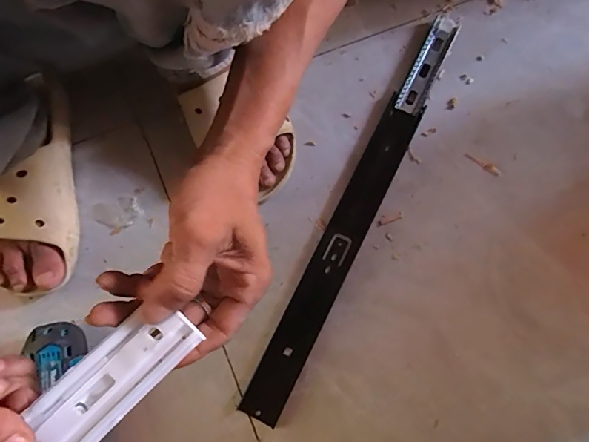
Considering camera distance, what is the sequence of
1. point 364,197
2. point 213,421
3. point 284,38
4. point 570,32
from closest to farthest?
1. point 284,38
2. point 213,421
3. point 364,197
4. point 570,32

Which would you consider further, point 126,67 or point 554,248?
point 126,67

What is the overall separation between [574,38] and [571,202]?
0.760 ft

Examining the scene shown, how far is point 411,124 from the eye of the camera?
0.504 m

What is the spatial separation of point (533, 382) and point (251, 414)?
0.298 metres

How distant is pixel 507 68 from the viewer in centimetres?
52.7

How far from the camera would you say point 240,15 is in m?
0.172

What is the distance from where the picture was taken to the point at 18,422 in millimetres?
225

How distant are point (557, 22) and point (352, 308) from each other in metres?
0.471

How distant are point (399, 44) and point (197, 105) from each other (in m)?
0.274

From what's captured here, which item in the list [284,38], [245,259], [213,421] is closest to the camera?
[245,259]

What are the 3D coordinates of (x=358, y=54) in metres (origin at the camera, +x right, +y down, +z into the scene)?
(0.081, -0.209, 0.535)

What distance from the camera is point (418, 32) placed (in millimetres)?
540

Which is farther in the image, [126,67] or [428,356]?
[126,67]

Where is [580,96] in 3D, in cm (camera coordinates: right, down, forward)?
(35.7, -15.5, 51.0)

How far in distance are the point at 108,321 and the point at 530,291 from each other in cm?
41.6

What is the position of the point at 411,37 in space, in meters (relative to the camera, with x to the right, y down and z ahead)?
(0.151, -0.234, 0.542)

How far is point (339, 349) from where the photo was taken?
0.444m

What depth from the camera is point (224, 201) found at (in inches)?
9.94

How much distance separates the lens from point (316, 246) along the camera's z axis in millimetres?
472

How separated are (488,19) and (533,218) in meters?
0.274

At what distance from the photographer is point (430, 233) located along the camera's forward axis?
1.543 ft

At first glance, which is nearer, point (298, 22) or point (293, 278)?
point (298, 22)
